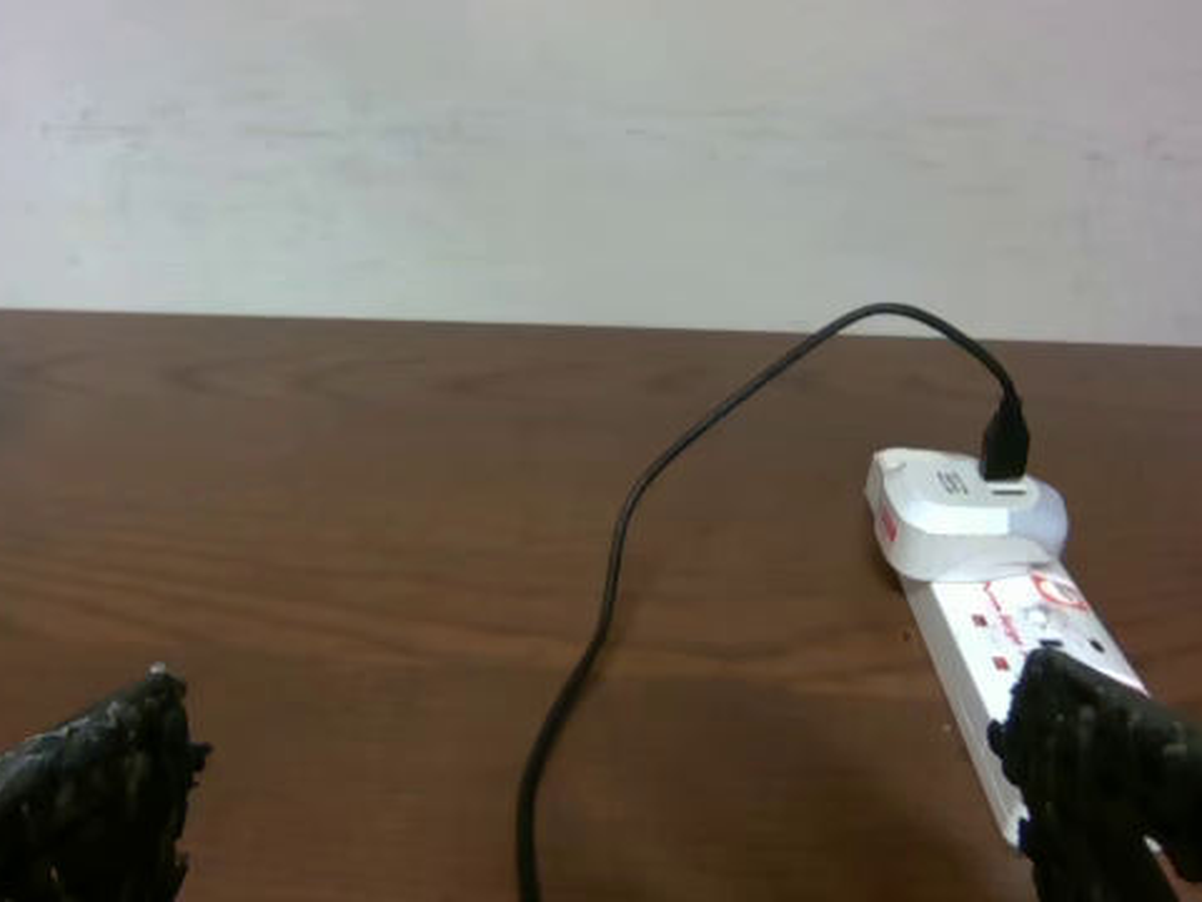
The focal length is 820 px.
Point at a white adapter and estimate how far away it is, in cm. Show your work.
Pixel: (972, 529)
Edges: (929, 655), (1079, 592)
Size in the image = √((1079 − 929)² + (655 − 592)²) = 163 px
Actual size ≈ 6.8 cm
Depth = focal length × actual size / size in the image = 820 × 6.8 / 163 = 34.2 cm
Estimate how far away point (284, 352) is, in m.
0.57
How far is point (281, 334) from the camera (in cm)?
59.8
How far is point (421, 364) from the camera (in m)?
0.56
